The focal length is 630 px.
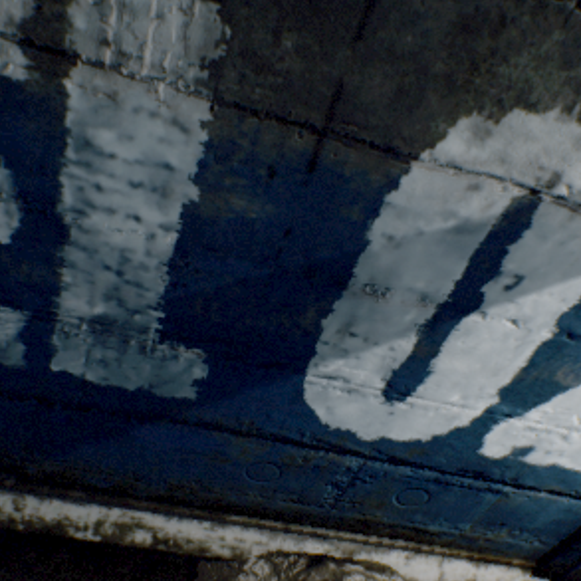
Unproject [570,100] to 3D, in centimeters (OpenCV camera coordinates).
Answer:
(50, -34, 116)

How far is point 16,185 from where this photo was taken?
128 cm

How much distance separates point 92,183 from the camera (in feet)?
4.18

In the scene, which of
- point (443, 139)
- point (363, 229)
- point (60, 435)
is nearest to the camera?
point (443, 139)

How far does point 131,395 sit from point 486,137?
110cm

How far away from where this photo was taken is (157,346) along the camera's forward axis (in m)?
1.58

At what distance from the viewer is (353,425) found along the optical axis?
1.80 meters

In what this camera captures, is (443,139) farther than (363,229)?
No

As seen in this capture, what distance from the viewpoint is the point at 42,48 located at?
3.61 ft

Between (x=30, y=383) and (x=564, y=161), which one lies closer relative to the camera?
(x=564, y=161)

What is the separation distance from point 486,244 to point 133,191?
75 cm

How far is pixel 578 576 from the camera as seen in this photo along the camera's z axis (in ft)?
7.61

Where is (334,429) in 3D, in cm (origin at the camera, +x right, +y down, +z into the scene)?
(13, 41, 181)

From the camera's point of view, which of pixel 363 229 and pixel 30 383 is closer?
pixel 363 229

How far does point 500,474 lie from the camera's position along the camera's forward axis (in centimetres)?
197

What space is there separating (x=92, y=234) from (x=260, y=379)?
58 centimetres

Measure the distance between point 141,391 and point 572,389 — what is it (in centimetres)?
116

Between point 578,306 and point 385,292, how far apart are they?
459 mm

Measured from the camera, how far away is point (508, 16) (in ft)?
3.49

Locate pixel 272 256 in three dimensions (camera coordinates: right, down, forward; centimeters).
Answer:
(-4, -7, 139)

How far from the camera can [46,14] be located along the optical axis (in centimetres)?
106

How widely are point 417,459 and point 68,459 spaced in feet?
3.49

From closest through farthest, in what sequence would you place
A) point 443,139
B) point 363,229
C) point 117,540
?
1. point 443,139
2. point 363,229
3. point 117,540
